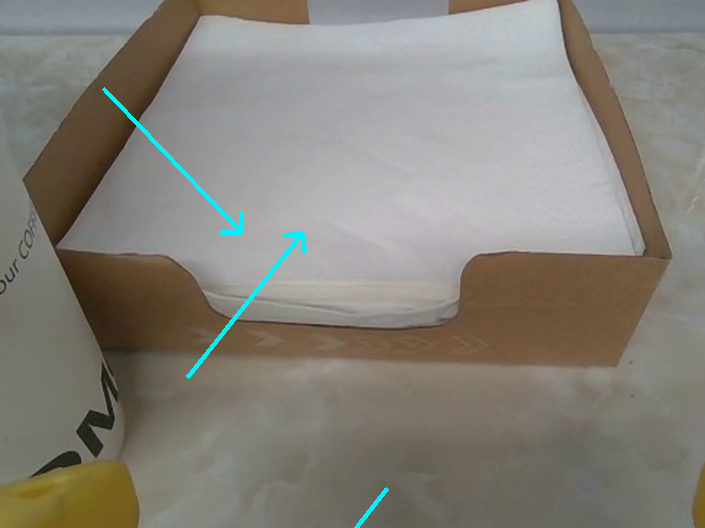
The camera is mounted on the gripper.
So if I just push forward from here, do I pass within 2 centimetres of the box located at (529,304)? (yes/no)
no
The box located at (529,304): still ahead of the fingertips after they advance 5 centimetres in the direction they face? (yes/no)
yes
